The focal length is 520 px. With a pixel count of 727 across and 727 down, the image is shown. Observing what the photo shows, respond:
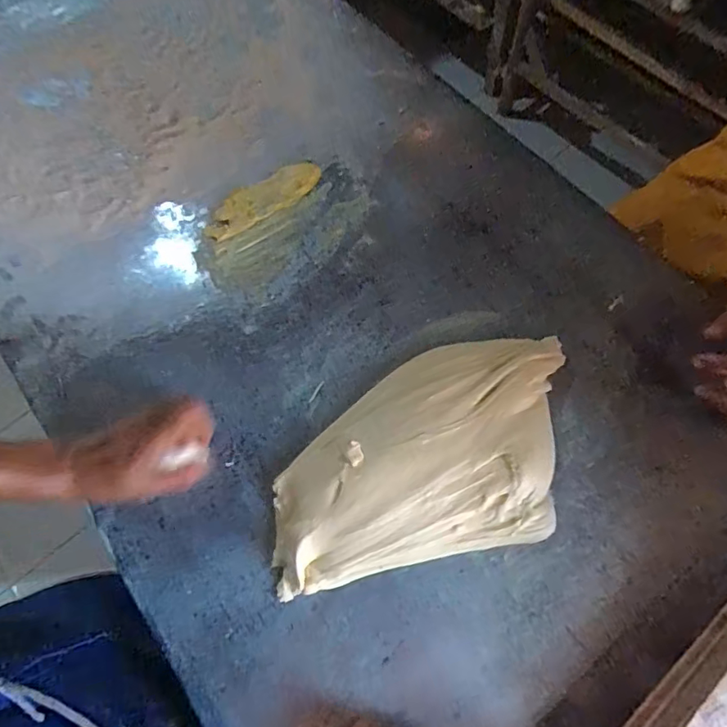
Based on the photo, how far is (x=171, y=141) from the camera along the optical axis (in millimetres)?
672

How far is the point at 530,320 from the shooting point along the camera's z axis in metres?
0.533

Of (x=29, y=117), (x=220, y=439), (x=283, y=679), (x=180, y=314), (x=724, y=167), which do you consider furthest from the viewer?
(x=29, y=117)

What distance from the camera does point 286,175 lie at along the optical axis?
0.624m

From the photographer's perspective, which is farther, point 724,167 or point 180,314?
point 724,167

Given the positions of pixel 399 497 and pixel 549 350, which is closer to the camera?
pixel 399 497

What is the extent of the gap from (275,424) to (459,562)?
0.696 feet

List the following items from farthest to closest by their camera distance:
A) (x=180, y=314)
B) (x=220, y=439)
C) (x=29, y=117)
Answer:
1. (x=29, y=117)
2. (x=180, y=314)
3. (x=220, y=439)

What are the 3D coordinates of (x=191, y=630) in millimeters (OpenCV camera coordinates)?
(-145, 225, 435)

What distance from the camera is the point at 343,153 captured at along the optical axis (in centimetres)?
63.6

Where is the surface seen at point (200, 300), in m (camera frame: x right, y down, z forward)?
(-0.178, -0.069, 0.563)

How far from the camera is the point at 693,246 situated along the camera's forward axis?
668 mm

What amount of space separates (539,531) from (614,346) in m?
0.214

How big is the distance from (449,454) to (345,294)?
0.208 m

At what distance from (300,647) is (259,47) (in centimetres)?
73.5

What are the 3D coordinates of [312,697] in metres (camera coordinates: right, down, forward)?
(-0.041, 0.269, 0.415)

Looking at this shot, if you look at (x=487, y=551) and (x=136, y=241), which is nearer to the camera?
(x=487, y=551)

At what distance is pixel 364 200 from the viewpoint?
609 millimetres

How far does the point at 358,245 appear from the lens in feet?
1.894

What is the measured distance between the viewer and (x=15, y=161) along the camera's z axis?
2.326ft

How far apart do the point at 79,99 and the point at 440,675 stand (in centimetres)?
84.6

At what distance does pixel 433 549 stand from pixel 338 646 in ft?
0.365

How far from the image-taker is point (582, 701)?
40.6 centimetres
